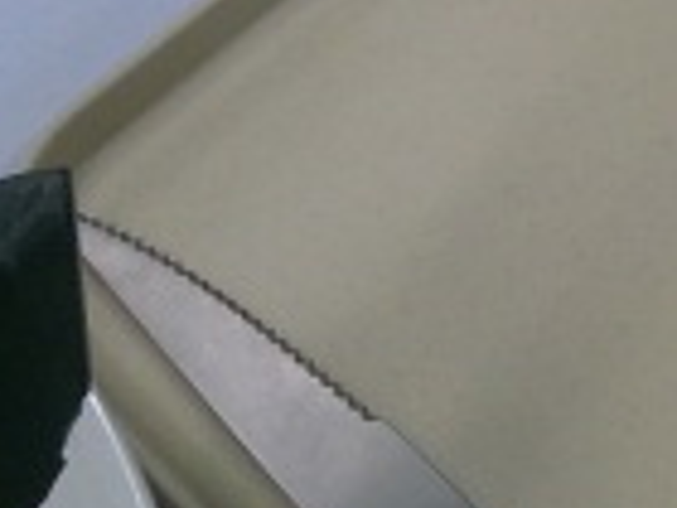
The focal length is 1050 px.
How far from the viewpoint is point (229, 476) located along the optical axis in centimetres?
18.0

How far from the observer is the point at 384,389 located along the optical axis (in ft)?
0.618

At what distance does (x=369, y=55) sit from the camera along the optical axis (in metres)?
0.214

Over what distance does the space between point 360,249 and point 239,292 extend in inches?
0.94

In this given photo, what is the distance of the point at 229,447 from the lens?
0.183 m

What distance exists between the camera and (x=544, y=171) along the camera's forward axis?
20.4 cm

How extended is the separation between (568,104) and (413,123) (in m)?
0.032

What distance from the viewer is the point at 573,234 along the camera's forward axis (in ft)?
0.652

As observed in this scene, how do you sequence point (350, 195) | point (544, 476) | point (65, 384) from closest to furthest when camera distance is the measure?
point (65, 384)
point (544, 476)
point (350, 195)

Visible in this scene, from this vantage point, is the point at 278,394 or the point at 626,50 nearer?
the point at 278,394

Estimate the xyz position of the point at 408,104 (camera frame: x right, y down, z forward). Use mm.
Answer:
(14, -30, 210)

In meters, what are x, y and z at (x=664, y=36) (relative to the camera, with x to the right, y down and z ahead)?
(0.069, -0.046, 0.214)

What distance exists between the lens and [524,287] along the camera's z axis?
19.5 cm

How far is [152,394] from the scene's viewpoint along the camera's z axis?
186 mm

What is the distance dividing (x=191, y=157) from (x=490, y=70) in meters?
0.063

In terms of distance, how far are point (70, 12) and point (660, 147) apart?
5.01 inches

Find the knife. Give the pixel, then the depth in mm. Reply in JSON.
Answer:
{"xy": [340, 452], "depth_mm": 182}

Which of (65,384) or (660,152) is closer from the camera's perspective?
(65,384)
